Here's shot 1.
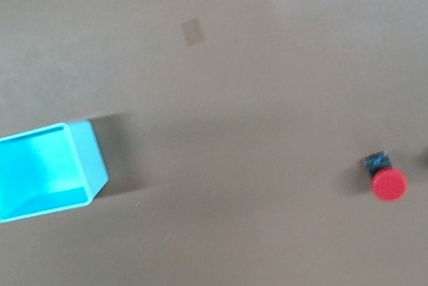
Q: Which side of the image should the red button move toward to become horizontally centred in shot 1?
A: Left.
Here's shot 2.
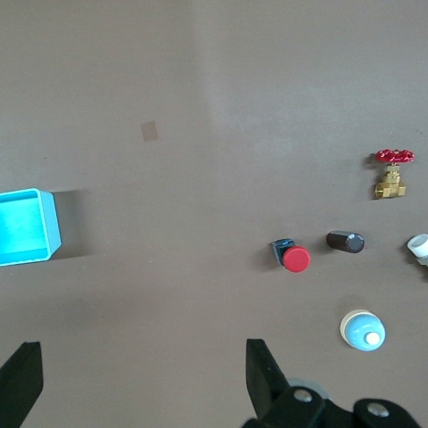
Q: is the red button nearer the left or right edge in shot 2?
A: Right.
